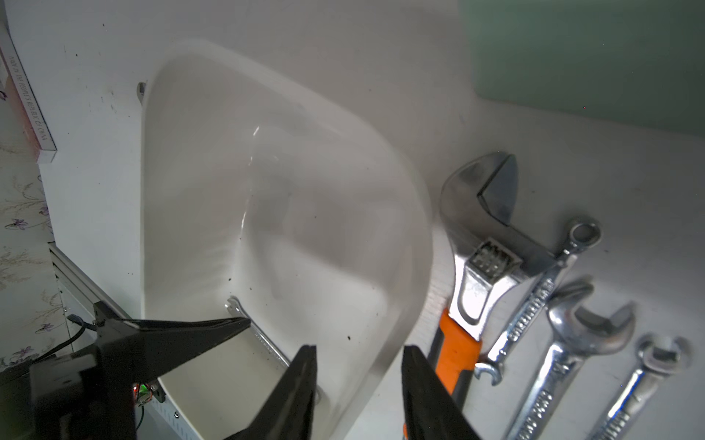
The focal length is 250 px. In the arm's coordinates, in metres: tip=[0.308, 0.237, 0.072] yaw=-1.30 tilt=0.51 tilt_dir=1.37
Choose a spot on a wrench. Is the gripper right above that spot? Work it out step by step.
Wrench: at (584, 234)
Spot straight below the gripper: (400, 284)
Error right in the image ~ 0.080 m
Error up in the image ~ 0.041 m
Image right, in the arm's axes = (cos(yaw), sin(yaw)) = (cos(-1.30), sin(-1.30)) = (0.267, -0.964)
Image up, in the arm's axes = (-sin(yaw), cos(yaw)) = (0.964, 0.267)
Move = error right * image right + error up * image up = 0.080 * (0.267, -0.964) + 0.041 * (0.964, 0.267) = (0.061, -0.066) m
Target = tip + move = (0.308, 0.237) + (0.061, -0.066) = (0.369, 0.171) m
Distance to move = sqrt(0.061**2 + (-0.066)**2) = 0.090 m
Lined up (within 0.02 m)? 0.090 >= 0.02, so no
